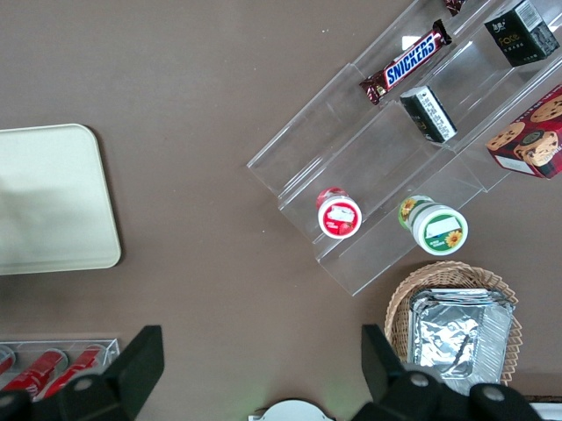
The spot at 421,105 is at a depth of 41.8 centimeters.
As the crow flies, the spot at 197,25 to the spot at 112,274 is 45.9 centimeters.
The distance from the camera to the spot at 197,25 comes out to 53.6 centimeters.
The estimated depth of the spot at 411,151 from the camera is 58.3 centimeters.
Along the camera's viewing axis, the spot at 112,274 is 65.3 centimeters out.
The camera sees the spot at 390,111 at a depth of 55.9 centimeters.
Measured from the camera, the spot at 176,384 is 71.5 centimeters away.
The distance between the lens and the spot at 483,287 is 60.0 centimeters.
